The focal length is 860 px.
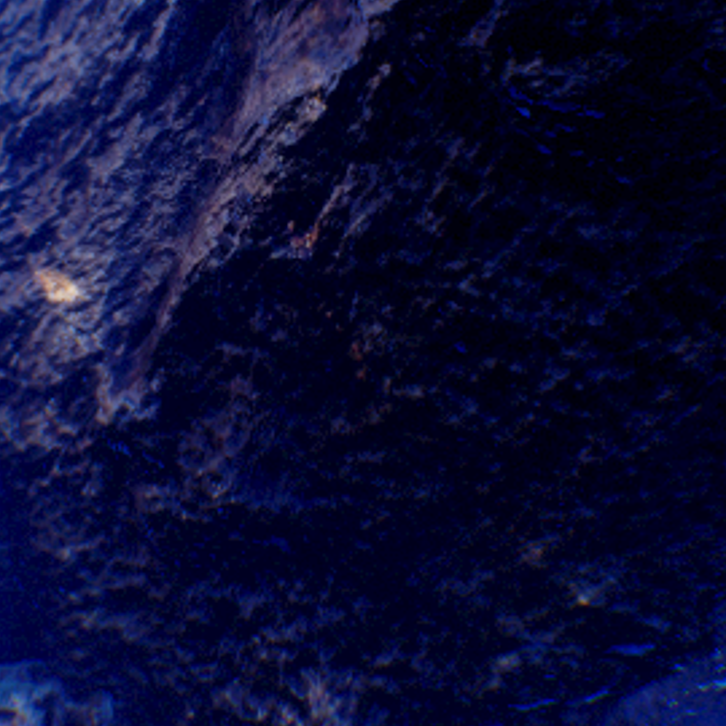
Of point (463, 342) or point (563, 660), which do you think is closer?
point (463, 342)

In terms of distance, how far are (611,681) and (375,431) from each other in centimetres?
107

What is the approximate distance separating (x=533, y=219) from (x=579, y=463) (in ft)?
2.27

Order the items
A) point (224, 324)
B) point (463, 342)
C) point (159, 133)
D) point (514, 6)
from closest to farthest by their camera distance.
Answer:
1. point (514, 6)
2. point (463, 342)
3. point (224, 324)
4. point (159, 133)

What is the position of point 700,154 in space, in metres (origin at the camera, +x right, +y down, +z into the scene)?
(0.76, -0.48, 1.99)

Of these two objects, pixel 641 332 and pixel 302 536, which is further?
pixel 302 536

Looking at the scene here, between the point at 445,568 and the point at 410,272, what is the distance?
1.00m

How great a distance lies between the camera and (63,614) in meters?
3.66

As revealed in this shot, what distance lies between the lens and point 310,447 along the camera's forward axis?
291cm

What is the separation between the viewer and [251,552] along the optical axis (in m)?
3.14

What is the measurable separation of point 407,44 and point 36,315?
7.39 ft

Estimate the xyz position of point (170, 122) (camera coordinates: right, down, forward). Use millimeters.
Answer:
(-772, -965, 3273)

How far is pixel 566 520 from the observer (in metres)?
2.62

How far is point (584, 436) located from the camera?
8.09ft

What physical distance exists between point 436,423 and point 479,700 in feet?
3.25

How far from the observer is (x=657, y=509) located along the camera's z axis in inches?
99.4

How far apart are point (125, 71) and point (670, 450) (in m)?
2.46

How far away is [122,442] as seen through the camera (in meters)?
3.21

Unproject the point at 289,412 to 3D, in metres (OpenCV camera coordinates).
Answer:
(-0.25, 0.14, 2.88)

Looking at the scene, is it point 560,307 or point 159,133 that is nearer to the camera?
point 560,307

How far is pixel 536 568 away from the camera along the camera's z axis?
278cm

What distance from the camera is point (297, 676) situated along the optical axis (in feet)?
10.5

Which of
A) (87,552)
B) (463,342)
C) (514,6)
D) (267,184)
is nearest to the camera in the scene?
(514,6)
